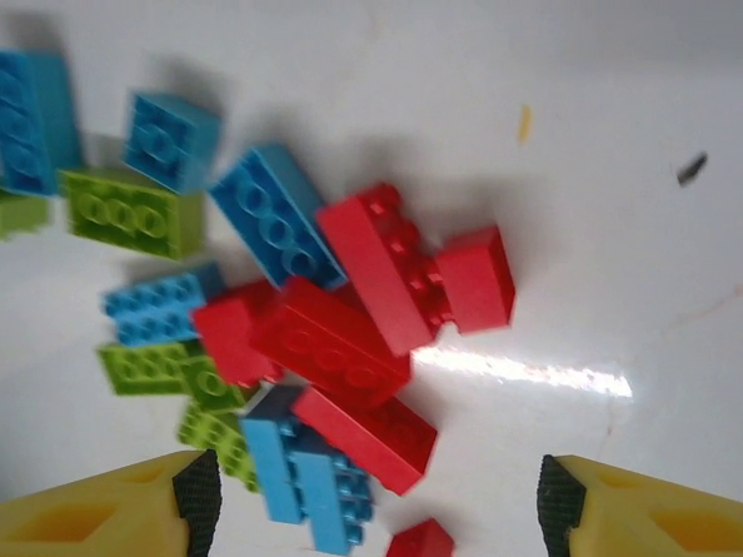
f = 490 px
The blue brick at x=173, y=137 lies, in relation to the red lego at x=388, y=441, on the left side of it in the image.
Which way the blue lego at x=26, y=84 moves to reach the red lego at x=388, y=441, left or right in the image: right.
